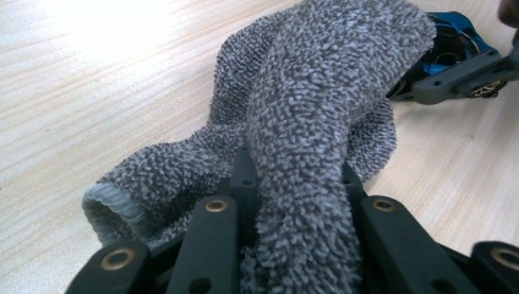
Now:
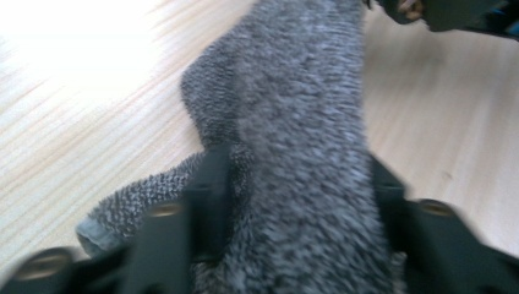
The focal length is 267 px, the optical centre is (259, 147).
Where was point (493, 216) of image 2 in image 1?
[505, 172]
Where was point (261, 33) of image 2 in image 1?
out of view
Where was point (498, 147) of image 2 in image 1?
[514, 125]
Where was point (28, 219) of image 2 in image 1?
[130, 93]
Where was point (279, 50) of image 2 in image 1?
out of view
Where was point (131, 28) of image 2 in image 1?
out of view
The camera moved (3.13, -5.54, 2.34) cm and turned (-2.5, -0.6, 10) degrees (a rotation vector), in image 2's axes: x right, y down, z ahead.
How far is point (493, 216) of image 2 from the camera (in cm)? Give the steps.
In image 1: (505, 172)
Lens distortion: small
Corrected for the turn = (505, 172) rotated by (2.5, 0.6, -10) degrees = (510, 117)
Disparity in y = 117 - 216 = -99 px
Pixels from centre = 117 - 147 = -30 px
Depth = (focal length * move down - pixels from centre * move ahead) / disparity = (267 * (-5.54) - (-30) * 2.34) / (-99) = (-1479.18 - (-70.2)) / (-99) = -1408.98 / (-99) = 14.2 cm
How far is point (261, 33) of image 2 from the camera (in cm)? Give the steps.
In image 1: out of view, so can't triangulate
Depth ≈ 11.9 cm
